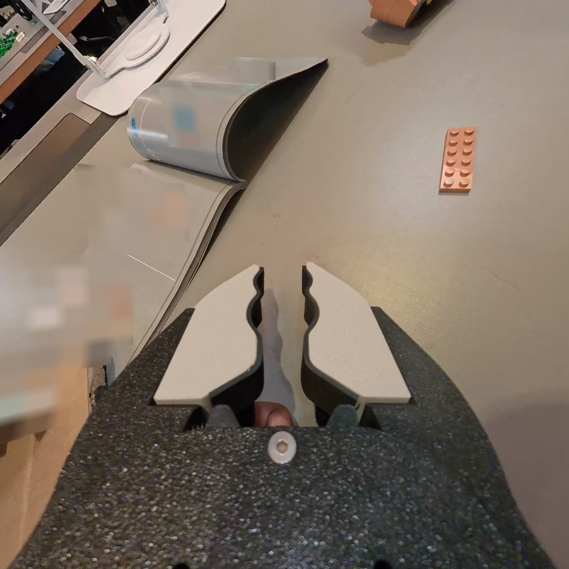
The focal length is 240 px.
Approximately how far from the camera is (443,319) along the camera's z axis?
0.127m

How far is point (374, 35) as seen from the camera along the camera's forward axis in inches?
8.51

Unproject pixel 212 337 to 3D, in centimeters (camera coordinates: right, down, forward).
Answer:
(-2.4, 1.8, 8.1)

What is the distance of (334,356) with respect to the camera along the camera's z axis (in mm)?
75

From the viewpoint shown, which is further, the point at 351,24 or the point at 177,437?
the point at 351,24

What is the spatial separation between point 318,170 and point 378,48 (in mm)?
133

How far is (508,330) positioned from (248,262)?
154 millimetres

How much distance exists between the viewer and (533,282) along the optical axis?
12.1 centimetres

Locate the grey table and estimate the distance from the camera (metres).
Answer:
[400, 277], 0.141 metres

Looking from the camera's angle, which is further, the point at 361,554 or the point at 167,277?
the point at 167,277

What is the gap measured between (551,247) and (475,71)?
143 mm

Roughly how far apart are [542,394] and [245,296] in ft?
0.455

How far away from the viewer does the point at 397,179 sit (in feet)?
0.533

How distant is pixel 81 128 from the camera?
0.328 m

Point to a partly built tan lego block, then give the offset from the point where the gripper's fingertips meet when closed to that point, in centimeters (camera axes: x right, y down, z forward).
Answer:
[397, 12], offset (9.1, -21.0, 4.8)

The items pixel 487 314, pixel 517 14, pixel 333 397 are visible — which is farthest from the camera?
pixel 517 14

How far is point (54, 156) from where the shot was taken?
0.324 metres

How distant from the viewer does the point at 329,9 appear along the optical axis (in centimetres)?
24.9

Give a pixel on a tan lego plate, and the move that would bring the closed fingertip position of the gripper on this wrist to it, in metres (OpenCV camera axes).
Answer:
(458,160), offset (0.111, -0.070, 0.008)

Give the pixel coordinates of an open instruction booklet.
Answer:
(172,221)

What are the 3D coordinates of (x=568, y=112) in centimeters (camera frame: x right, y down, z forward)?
(17.0, -10.3, 14.3)
